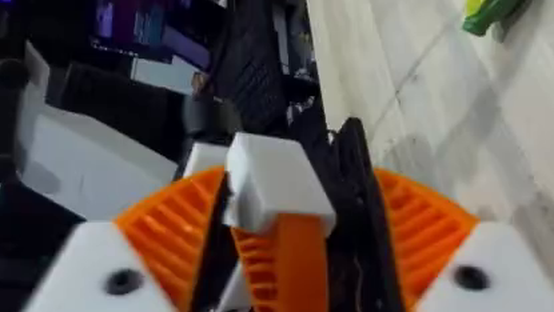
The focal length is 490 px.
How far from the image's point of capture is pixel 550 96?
27.1 centimetres

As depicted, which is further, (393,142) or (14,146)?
(393,142)

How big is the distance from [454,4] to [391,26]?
0.303 ft

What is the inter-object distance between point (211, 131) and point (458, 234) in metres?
0.187

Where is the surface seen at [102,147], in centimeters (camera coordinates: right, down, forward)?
(-9.6, -0.5, 26.9)

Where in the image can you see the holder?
[271, 187]

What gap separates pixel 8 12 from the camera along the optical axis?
255 mm

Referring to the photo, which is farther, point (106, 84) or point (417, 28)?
point (417, 28)

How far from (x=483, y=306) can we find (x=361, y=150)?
32.4 cm

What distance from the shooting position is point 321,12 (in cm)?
64.9

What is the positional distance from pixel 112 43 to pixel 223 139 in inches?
74.35

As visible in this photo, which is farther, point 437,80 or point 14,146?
point 437,80

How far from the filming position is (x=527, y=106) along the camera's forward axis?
28.4 cm

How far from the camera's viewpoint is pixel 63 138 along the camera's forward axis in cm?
27.1

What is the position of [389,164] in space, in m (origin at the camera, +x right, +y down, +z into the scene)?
(0.097, 0.007, 0.422)

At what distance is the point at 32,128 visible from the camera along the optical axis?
0.892 feet

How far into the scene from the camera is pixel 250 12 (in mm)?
825

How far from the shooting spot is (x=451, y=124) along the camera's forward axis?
351mm
